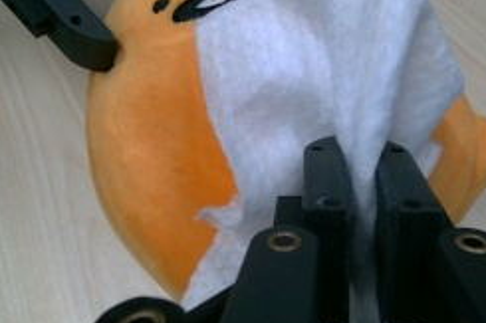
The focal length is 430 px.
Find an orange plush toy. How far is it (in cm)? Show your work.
Pixel: (167, 161)
Edges: (90, 147), (446, 49)
Size in pixels = sqrt((446 - 90)^2 + (147 - 49)^2) = 369 px
Actual size ≈ 10.2 cm
Distance from the camera = focal length * actual size / size in pixels = 430 * 10.2 / 369 = 11.9 cm
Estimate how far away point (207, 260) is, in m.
0.11
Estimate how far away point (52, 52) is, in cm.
25.3
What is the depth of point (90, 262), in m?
0.18
